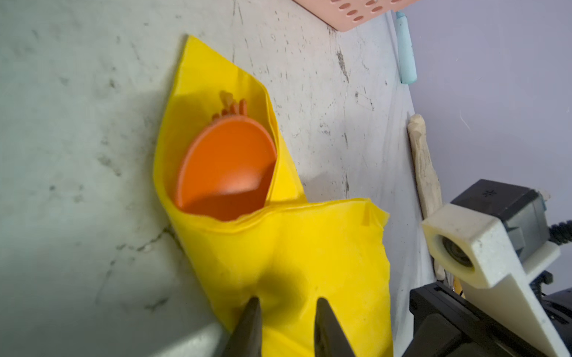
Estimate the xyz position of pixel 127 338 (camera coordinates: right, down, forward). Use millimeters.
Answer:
(-42, 40, 69)

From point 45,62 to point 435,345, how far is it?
20.6 cm

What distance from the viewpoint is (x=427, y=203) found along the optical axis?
1.336 feet

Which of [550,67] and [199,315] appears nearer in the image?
[199,315]

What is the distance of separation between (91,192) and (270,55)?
0.108 meters

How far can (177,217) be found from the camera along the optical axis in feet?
0.251

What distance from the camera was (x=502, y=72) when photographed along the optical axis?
469 millimetres

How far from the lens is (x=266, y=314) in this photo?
0.321 feet

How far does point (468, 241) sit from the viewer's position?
10.8cm

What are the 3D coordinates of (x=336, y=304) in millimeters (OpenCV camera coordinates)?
(24, 56, 119)

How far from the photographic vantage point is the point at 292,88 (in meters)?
0.151

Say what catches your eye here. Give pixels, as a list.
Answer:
- orange spoon [226, 175]
- fork [234, 107]

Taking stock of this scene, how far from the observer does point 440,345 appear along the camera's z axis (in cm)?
14.5

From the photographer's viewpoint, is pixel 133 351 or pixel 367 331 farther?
pixel 367 331

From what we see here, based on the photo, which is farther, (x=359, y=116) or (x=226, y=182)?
(x=359, y=116)

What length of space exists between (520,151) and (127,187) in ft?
2.214

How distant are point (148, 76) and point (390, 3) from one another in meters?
0.192

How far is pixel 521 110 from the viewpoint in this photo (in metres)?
0.474
